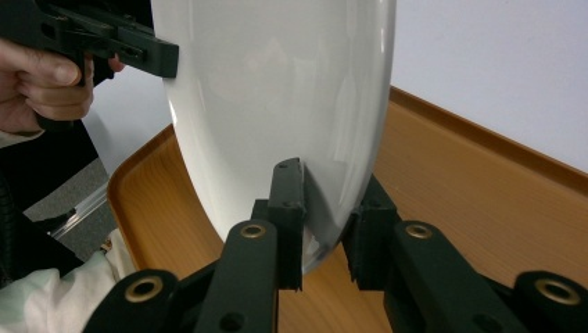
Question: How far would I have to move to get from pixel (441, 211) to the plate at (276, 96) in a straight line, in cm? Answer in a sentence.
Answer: A straight line from pixel (441, 211) to the plate at (276, 96) would be 15.1 centimeters long.

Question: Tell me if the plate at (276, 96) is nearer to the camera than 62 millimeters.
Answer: no

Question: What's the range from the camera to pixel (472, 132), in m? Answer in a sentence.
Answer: Relative to the camera, pixel (472, 132) sits at a depth of 0.227 meters.

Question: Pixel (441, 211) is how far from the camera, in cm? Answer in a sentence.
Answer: Pixel (441, 211) has a depth from the camera of 20.7 centimeters.

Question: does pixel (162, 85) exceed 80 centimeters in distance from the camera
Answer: no

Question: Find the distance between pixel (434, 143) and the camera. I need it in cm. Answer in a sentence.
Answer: Pixel (434, 143) has a depth from the camera of 23.8 centimeters.

